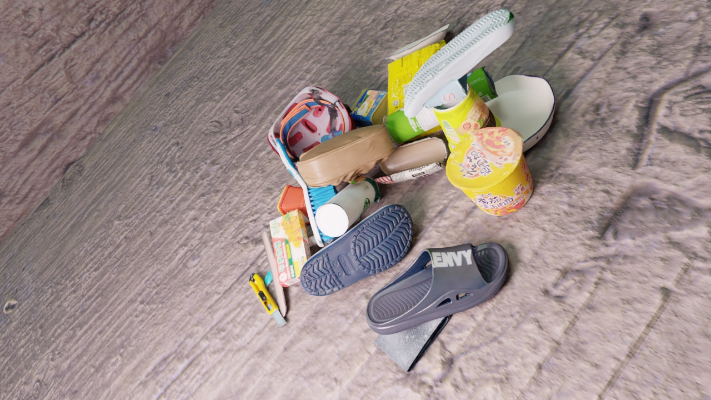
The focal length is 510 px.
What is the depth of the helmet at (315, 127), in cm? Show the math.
Edges: (269, 146), (344, 103)
Physical size across the line of sight ≈ 21.3 cm
Size in the image = √((344 − 269)² + (146 − 103)²) = 86 px
Depth = focal length × physical size / size in the image = 510 × 21.3 / 86 = 126.3 cm
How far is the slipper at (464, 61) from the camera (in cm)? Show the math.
Edges: (403, 107), (514, 16)
Physical size across the line of sight ≈ 25.0 cm
Size in the image = √((514 − 403)² + (107 − 16)²) = 144 px
Depth = focal length × physical size / size in the image = 510 × 25.0 / 144 = 88.5 cm
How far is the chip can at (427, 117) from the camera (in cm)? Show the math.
Edges: (390, 135), (493, 82)
Physical size across the line of sight ≈ 24.2 cm
Size in the image = √((493 − 390)² + (135 − 82)²) = 116 px
Depth = focal length × physical size / size in the image = 510 × 24.2 / 116 = 106.4 cm
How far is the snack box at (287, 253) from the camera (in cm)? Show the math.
Edges: (286, 213), (297, 282)
Physical size across the line of sight ≈ 15.2 cm
Size in the image = √((297 − 286)² + (282 − 213)²) = 70 px
Depth = focal length × physical size / size in the image = 510 × 15.2 / 70 = 110.7 cm
